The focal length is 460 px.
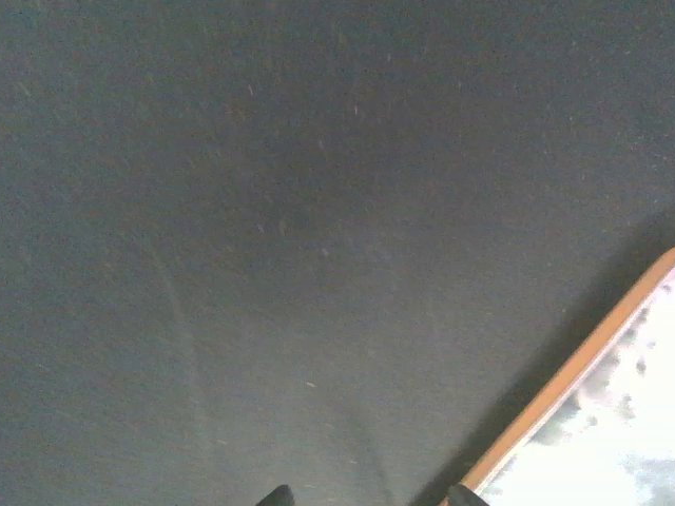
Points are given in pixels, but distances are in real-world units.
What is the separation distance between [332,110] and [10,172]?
0.345 ft

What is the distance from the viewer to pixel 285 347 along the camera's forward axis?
0.506ft

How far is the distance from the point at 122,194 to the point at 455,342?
12.0 centimetres

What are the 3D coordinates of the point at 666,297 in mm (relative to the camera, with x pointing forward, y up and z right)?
(150, -15, 113)

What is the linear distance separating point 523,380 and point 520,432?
1.7 centimetres

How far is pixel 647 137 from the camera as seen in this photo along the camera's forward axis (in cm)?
14.9

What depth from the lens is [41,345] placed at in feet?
0.507

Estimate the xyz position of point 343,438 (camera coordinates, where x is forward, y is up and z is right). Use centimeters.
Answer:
(15.6, -6.4, 0.2)

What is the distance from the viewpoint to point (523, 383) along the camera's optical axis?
15.5 centimetres

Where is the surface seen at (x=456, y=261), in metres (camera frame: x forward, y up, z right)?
(0.152, -0.003, 0.040)

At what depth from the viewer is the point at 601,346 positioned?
0.145 meters

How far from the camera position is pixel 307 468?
0.516ft

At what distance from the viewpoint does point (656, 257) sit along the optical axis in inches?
5.97

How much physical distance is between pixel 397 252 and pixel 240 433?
0.081 metres

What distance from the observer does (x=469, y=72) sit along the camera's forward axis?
0.485 ft

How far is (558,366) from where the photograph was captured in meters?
0.154

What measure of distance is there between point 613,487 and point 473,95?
0.473ft
